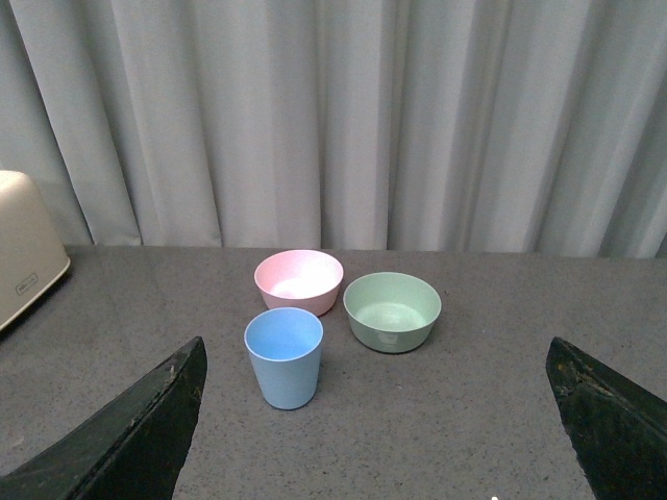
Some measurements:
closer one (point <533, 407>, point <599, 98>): point <533, 407>
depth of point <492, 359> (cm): 48.5
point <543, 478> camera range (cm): 36.1
